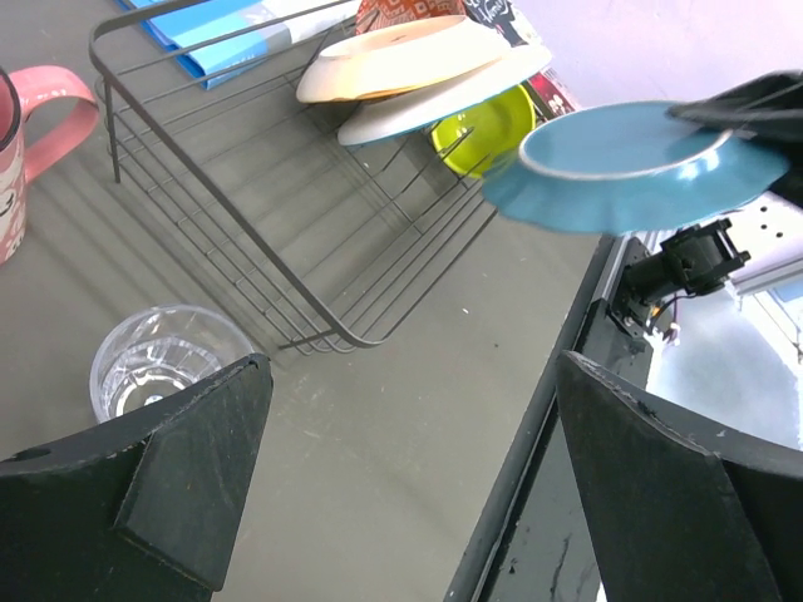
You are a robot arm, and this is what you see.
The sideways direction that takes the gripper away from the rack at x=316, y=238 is right.
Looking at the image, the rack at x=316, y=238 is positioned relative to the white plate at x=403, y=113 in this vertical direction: down.
